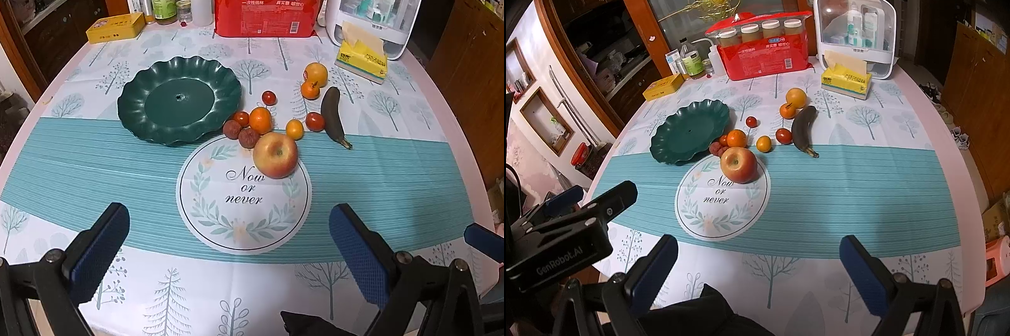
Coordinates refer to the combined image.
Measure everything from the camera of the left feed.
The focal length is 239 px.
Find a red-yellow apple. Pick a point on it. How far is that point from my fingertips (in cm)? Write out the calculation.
Where the fingertips would meet: at (225, 199), depth ≈ 13.1 cm
Red-yellow apple: at (275, 155), depth ≈ 33.0 cm
Ahead = object depth − fingertip depth = 33.0 − 13.1 = 19.9 cm
Right of the fingertips ≈ 6.9 cm
Down from the fingertips ≈ -1.0 cm
Straight-line distance = √(ahead² + right² + down²) = √(19.9² + 6.9² + (-1.0)²) = 21.1 cm
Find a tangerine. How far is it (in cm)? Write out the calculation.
Pixel: (261, 120)
Edge pixels: (248, 123), (271, 118)
Size in the image = √((271 − 248)² + (123 − 118)²) = 24 px
True size ≈ 3.9 cm
Depth = focal length × true size ÷ size in the image = 239 × 3.9 ÷ 24 = 38.8 cm
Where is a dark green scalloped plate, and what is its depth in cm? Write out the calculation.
Pixel: (135, 104)
Edge pixels: (118, 116), (240, 84)
Size in the image = √((240 − 118)² + (116 − 84)²) = 126 px
True size ≈ 24.3 cm
Depth = focal length × true size ÷ size in the image = 239 × 24.3 ÷ 126 = 46.1 cm
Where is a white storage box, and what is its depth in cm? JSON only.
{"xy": [376, 3], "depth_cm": 50.0}
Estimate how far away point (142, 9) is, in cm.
67.4
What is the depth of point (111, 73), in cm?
54.2
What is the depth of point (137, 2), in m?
0.69
